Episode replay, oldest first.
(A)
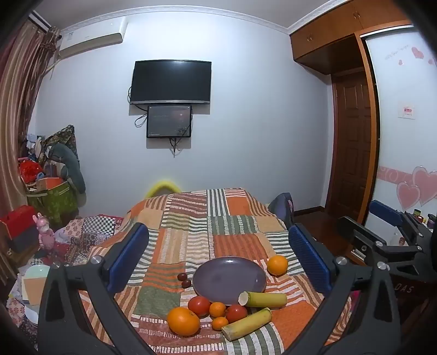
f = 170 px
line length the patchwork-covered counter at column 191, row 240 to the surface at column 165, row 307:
0.31 m
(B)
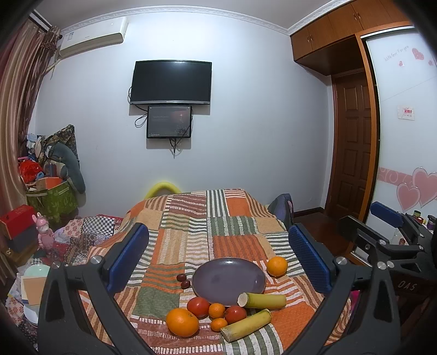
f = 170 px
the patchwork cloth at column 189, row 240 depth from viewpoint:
0.58 m
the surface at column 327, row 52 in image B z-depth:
1.14 m
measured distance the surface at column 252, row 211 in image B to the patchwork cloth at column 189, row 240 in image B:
0.39 m
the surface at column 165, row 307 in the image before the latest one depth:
0.28 m
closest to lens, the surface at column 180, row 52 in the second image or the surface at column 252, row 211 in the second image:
the surface at column 252, row 211 in the second image
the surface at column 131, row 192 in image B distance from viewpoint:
1.44 m
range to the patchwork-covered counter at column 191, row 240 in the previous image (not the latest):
0.58 m
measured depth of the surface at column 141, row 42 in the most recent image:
1.14 m
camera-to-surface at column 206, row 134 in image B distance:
1.52 m
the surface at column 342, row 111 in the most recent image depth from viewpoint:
1.65 m
